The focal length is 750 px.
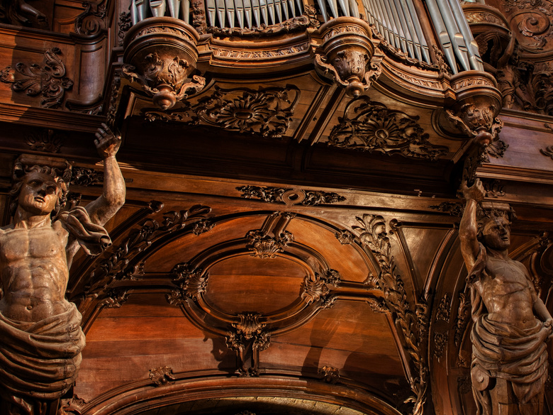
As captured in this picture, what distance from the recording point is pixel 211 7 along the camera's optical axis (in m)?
4.61

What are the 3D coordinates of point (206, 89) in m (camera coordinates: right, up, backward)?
(-0.40, 0.70, -4.47)

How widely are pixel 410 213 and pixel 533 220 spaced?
0.99 meters

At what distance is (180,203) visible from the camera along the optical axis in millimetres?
5224

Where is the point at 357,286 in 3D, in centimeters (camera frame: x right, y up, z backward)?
(68, -65, -623)

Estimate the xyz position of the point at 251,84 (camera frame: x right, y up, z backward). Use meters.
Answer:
(-0.14, 0.73, -4.49)

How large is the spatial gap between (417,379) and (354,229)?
146 centimetres

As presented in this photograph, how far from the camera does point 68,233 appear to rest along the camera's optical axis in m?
4.30

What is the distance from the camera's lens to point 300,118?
4.80 metres

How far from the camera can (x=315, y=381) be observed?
615cm

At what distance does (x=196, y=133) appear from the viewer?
4.78 metres

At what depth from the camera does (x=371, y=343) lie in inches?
253

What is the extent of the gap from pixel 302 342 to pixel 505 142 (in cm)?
234

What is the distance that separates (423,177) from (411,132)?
509mm

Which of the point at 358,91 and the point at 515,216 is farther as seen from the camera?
the point at 515,216

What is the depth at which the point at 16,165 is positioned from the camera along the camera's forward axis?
4.46m

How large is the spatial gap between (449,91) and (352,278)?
202cm

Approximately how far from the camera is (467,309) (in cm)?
618

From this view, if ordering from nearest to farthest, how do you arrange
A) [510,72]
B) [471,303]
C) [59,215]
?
[59,215] < [471,303] < [510,72]

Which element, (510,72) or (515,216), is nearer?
(515,216)

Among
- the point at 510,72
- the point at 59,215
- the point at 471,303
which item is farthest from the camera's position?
the point at 510,72

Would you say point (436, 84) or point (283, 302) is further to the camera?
point (283, 302)

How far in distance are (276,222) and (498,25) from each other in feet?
9.28
